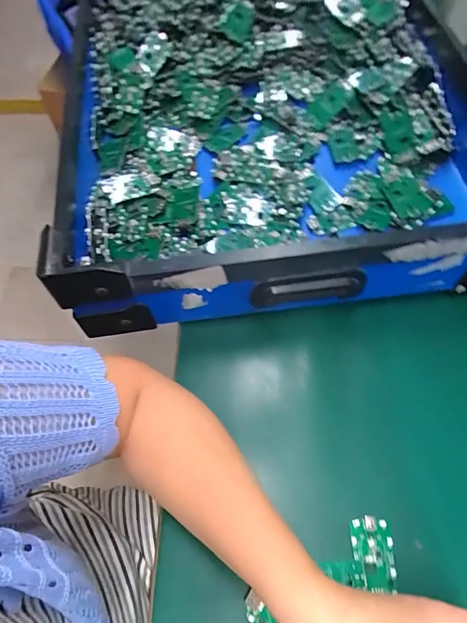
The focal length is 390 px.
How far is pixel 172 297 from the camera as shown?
1.197ft

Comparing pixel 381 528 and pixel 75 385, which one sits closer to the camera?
pixel 75 385

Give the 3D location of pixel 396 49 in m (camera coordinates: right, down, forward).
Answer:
(0.215, -0.333, 0.600)

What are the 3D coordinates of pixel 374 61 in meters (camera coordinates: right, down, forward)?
(0.188, -0.320, 0.601)

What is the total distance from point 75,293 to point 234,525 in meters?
0.229

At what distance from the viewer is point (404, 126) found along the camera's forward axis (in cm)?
52.8

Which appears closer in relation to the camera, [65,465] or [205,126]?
[65,465]

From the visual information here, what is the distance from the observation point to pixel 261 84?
63.1 centimetres

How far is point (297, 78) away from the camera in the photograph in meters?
0.636

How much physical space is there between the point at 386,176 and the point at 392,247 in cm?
19.4

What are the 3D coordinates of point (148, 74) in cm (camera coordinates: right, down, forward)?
(-11.4, -30.6, 60.4)

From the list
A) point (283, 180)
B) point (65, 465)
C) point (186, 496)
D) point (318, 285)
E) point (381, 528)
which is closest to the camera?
point (65, 465)

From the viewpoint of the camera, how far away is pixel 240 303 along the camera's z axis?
0.387 meters

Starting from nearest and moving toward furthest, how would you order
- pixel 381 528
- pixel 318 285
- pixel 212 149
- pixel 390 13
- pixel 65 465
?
pixel 65 465
pixel 381 528
pixel 318 285
pixel 212 149
pixel 390 13

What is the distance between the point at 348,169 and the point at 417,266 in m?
0.202

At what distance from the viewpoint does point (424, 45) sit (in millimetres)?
592

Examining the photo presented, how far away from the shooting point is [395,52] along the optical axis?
0.599 meters

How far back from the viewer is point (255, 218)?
477 mm

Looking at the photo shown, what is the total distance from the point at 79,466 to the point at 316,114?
527 mm

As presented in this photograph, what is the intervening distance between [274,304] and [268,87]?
38.5 cm

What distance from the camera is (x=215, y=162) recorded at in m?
0.535

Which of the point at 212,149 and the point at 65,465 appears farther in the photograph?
the point at 212,149

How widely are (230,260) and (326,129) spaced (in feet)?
1.041
